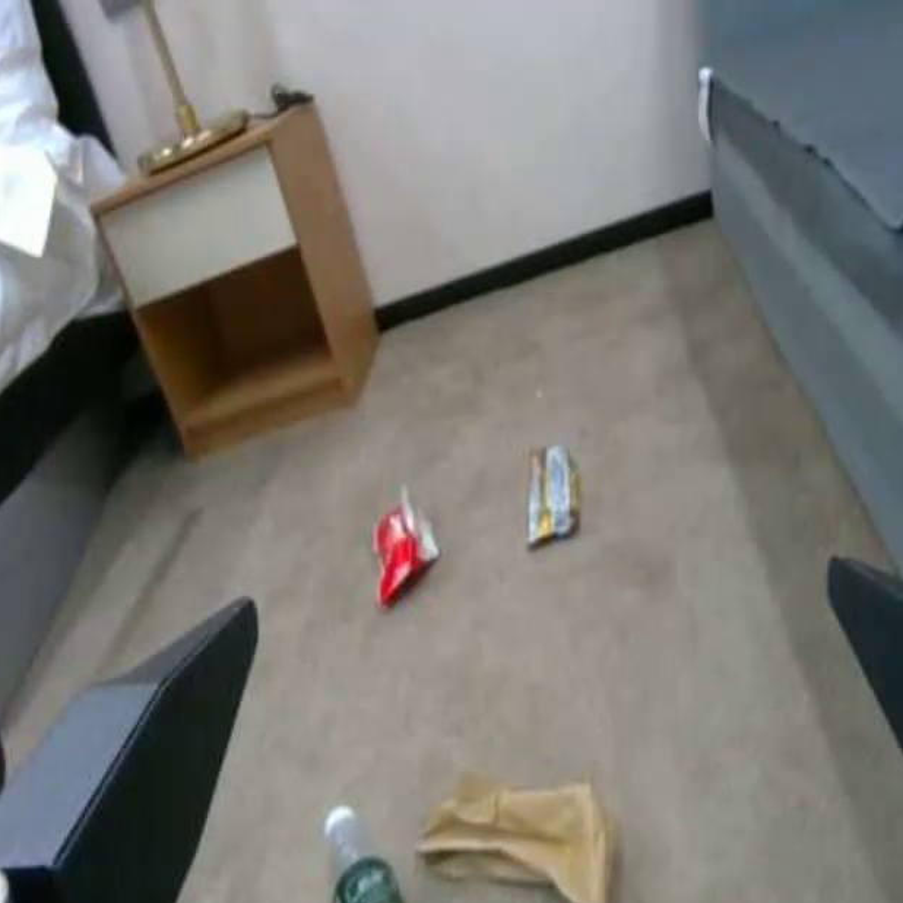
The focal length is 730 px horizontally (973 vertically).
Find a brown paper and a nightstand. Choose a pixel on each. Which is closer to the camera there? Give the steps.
Brown paper: at (496, 830), depth ≈ 63.4 cm
Nightstand: at (233, 246), depth ≈ 140.4 cm
Comparison: 63.4 < 140.4
Closer: brown paper
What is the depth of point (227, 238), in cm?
139.9
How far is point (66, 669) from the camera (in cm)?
114.6
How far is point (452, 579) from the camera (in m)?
1.00
